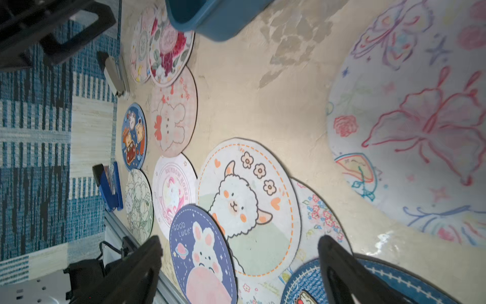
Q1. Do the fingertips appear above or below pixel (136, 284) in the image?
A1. Above

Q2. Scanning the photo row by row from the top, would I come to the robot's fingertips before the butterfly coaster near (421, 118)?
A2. No

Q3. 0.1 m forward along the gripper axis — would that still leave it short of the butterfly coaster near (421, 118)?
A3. No

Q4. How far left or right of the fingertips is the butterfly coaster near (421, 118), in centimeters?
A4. 13.8 cm right

